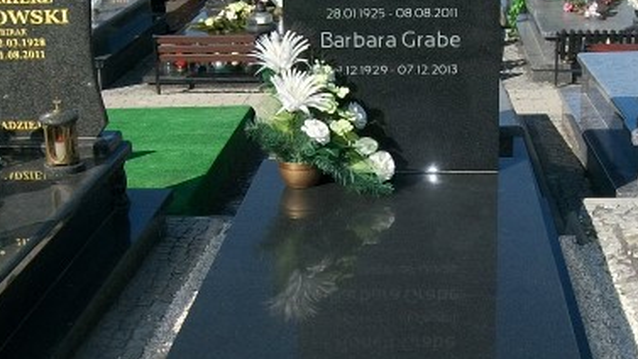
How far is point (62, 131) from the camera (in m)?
3.811
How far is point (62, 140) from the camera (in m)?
3.811
